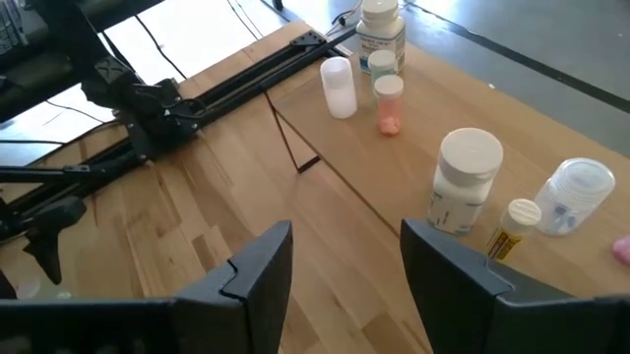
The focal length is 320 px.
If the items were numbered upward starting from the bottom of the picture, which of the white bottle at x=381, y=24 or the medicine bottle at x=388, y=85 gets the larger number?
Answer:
the white bottle
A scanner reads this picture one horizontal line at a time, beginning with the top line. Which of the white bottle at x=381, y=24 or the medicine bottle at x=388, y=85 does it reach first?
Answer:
the white bottle
